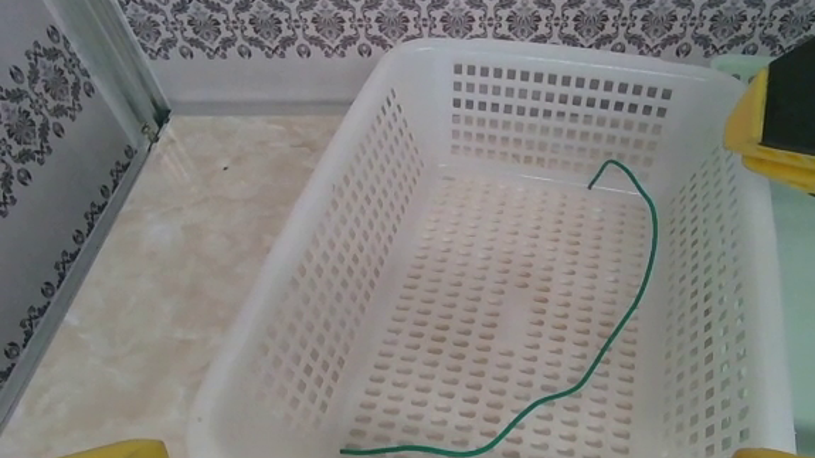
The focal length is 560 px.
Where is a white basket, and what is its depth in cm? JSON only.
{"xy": [333, 292], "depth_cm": 35.0}
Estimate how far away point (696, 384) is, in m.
0.31
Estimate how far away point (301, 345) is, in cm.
31.9
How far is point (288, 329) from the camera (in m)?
0.31
